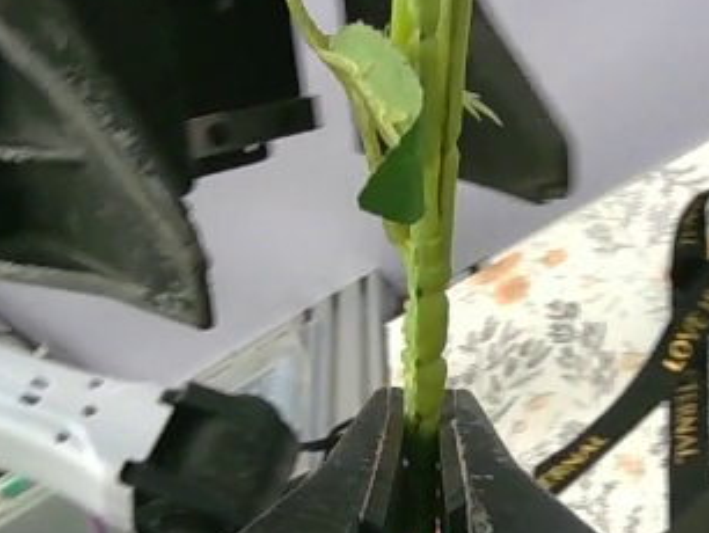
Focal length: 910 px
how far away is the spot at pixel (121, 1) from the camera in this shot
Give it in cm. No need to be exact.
It's 20 centimeters away.

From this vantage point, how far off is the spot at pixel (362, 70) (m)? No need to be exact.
Roughly 0.12 meters from the viewpoint.

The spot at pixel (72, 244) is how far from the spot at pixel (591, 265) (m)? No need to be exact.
Around 0.49 meters, point to point.

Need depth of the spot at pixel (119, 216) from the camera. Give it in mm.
The spot at pixel (119, 216) sits about 150 millimeters away.

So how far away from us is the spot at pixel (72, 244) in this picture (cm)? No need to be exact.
I'd estimate 17 centimeters.

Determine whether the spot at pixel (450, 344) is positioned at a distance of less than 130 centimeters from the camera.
yes

